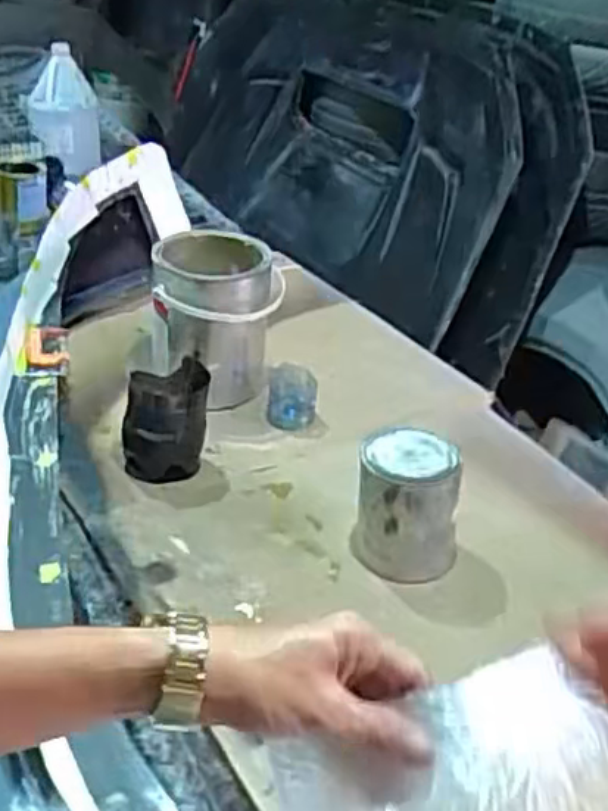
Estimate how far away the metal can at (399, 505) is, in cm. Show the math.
Endpoints: (406, 426), (406, 584)
Actual size ~ 17.0 cm
Size in pixels = 584 - 426 = 158 px
Focal length ~ 880 px
Depth = focal length * actual size / size in pixels = 880 * 17.0 / 158 = 94.7 cm
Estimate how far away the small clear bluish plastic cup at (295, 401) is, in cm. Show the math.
Endpoints: (291, 363), (291, 431)
Actual size ~ 9.3 cm
Size in pixels = 431 - 363 = 68 px
Depth = focal length * actual size / size in pixels = 880 * 9.3 / 68 = 120.4 cm
